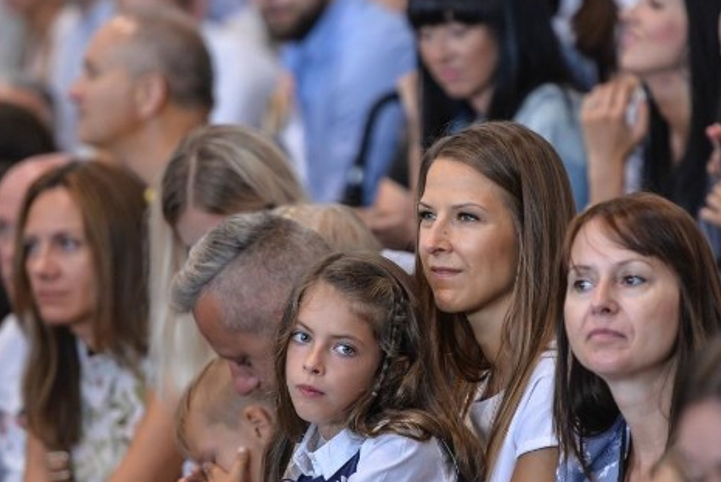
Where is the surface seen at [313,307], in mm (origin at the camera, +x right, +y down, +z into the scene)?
(-74, 107, 6414)

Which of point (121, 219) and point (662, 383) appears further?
point (121, 219)

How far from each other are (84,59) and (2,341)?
162 cm

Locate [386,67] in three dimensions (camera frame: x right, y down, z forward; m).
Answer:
(0.08, -0.52, 11.94)

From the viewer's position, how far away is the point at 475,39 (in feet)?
30.6

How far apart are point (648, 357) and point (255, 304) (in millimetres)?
1350

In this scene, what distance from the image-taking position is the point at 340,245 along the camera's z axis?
7435mm

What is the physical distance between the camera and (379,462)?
629 cm

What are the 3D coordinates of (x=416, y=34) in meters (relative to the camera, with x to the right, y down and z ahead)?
(0.14, -0.50, 9.73)

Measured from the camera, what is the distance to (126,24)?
35.8ft

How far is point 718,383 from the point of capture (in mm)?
4446

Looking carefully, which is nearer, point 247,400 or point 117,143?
point 247,400

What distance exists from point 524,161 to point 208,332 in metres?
0.72

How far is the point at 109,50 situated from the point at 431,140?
5.49 feet

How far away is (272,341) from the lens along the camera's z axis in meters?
7.01

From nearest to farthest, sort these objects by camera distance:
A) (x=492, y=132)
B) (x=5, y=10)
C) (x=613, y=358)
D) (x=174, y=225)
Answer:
(x=613, y=358) → (x=492, y=132) → (x=174, y=225) → (x=5, y=10)

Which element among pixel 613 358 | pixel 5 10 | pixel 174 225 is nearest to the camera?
pixel 613 358

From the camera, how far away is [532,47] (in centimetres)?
938

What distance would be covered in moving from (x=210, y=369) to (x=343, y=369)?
1307 millimetres

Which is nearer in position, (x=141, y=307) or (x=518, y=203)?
(x=518, y=203)

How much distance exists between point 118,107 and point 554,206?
3940 millimetres

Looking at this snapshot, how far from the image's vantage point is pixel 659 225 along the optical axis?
229 inches

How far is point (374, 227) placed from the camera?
9.25 metres
